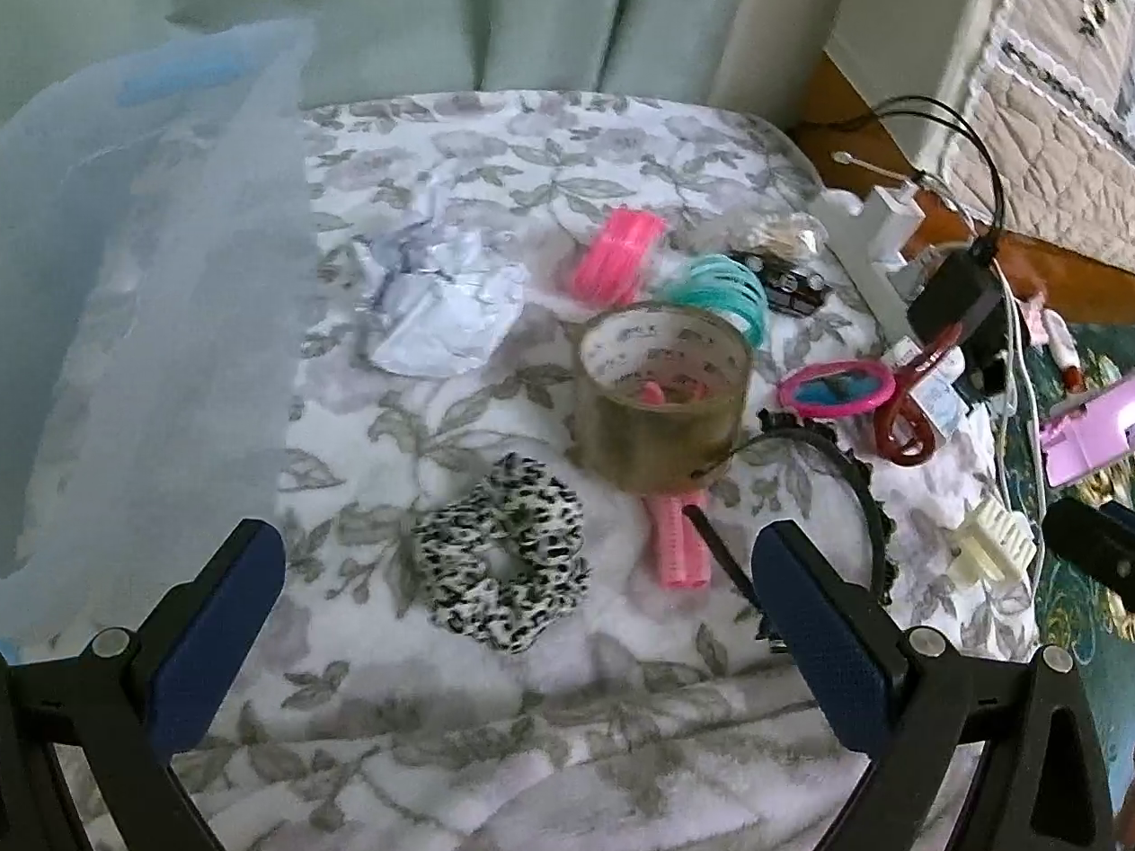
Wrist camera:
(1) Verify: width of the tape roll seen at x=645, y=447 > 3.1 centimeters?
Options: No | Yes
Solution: Yes
